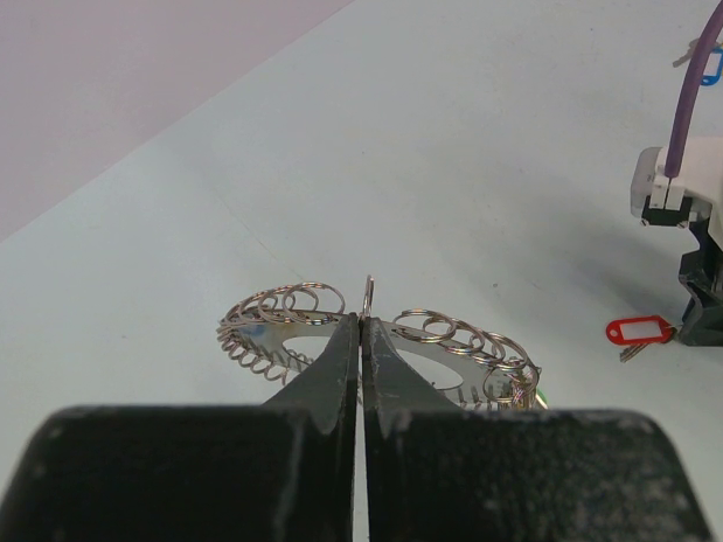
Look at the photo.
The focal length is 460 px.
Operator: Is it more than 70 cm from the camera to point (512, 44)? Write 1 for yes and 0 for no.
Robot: 0
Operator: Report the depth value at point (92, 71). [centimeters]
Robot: around 51 cm
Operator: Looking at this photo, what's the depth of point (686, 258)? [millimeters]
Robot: around 293 mm
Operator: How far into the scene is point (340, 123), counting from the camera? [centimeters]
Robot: around 56 cm
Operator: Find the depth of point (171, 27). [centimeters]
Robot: around 53 cm
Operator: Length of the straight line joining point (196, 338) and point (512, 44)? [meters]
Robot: around 0.50 m
